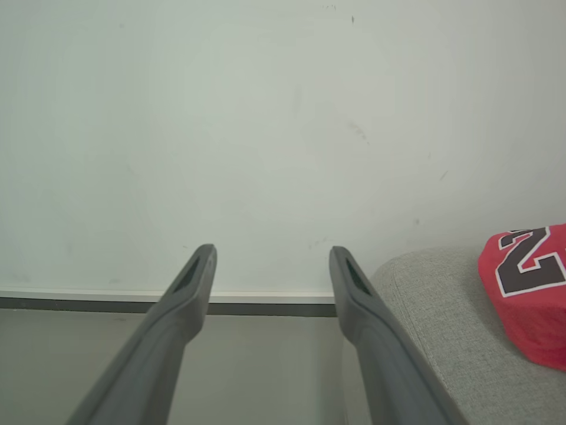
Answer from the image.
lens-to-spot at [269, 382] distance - 54.0 centimeters
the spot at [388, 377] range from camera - 6.1 centimeters
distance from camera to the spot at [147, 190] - 57.6 centimeters
